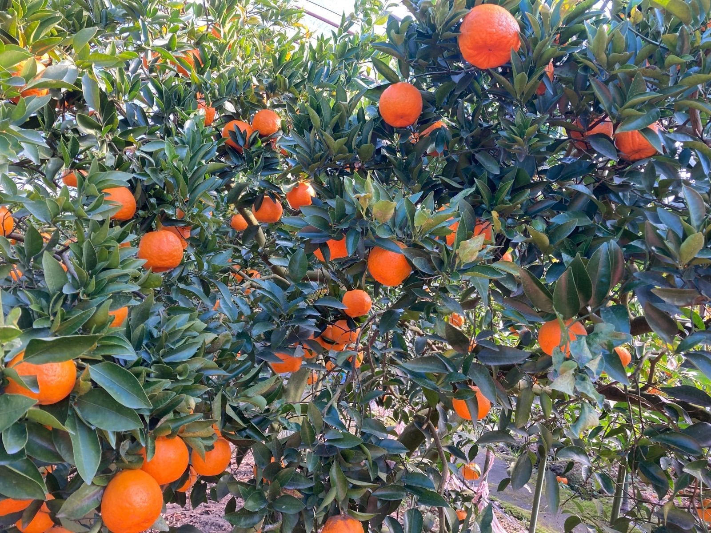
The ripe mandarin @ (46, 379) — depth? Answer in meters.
0.644
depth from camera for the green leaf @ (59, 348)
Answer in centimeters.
62.3
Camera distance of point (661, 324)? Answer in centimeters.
82.7
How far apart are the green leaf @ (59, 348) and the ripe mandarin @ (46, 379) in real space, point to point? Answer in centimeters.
5.2
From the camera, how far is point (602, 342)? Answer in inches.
28.4
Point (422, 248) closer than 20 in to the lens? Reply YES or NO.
NO
